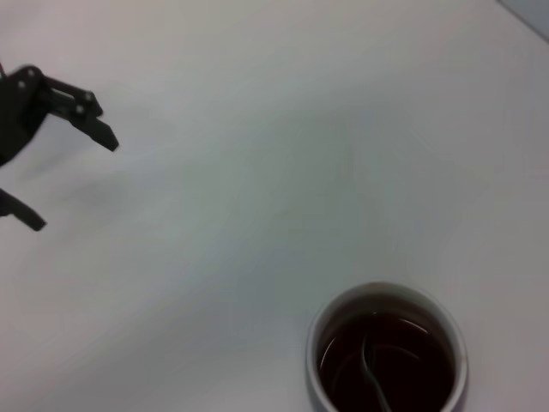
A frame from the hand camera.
What's the distance to the point at (239, 21) from the camera position, in centimeters? Reply in plain English.
From where the picture was taken, the point at (239, 21) is about 51.4cm away.
How much is the distance from the point at (452, 12) to the point at (401, 99), in centimeters? Reply in plain English.
The Euclidean distance from the point at (452, 12) to the point at (401, 99) measures 10.7cm.
Can you measure the point at (239, 21) to the point at (57, 222), in centimeters? Reply in plain English.
A straight line from the point at (239, 21) to the point at (57, 222) would be 25.6cm long.
